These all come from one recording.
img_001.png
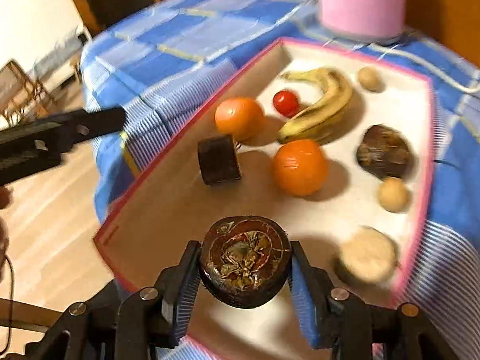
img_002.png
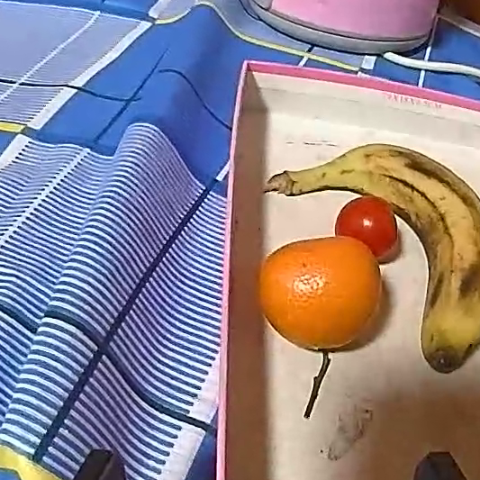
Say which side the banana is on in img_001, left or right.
right

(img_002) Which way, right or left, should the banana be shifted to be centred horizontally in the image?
left

